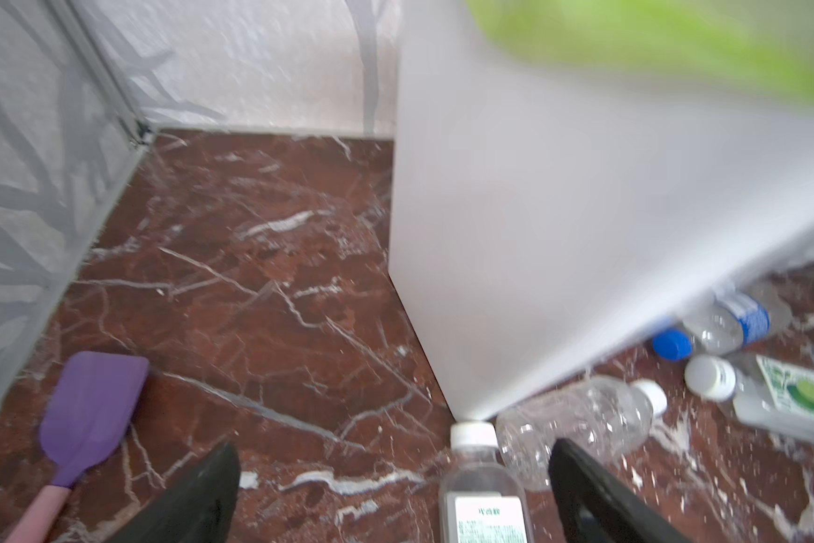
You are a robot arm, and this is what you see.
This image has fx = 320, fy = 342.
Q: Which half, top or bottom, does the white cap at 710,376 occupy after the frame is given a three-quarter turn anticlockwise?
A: Bottom
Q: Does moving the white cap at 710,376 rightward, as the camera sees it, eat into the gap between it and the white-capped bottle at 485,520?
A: No
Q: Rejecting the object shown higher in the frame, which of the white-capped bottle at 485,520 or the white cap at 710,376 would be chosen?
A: The white-capped bottle
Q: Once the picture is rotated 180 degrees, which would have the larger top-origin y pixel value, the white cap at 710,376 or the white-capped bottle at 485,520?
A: The white cap
